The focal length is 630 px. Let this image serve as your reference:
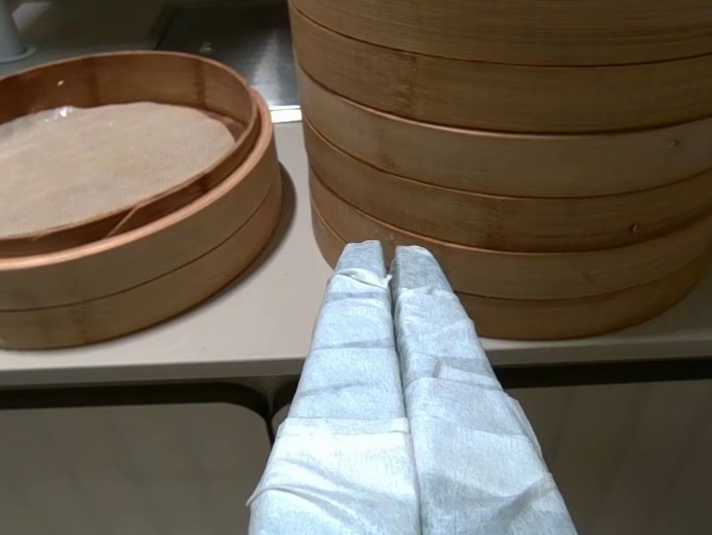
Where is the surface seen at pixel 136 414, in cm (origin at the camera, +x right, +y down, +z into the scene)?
(-13.7, 9.2, 38.5)

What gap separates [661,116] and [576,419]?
7.92 inches

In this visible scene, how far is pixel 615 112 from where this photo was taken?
0.277 meters

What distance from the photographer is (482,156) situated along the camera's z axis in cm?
29.8

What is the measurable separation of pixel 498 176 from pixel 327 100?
9.8 cm

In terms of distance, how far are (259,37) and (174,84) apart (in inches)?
9.90

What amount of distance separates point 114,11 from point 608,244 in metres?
0.759

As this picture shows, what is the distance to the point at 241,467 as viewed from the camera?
422 mm

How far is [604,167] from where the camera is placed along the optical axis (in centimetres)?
29.3

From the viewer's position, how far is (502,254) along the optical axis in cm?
33.1

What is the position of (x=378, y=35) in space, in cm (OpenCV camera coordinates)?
(1.0, -10.4, 28.7)

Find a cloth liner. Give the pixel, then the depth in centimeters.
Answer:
(68,166), 46.9 centimeters

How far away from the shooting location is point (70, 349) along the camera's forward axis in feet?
1.234

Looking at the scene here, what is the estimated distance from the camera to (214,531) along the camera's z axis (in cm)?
47.7

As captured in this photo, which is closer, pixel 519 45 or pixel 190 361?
pixel 519 45

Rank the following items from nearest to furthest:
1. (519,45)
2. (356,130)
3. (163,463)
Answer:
1. (519,45)
2. (356,130)
3. (163,463)

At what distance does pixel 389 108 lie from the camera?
306 millimetres

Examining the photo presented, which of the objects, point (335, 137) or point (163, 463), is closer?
point (335, 137)
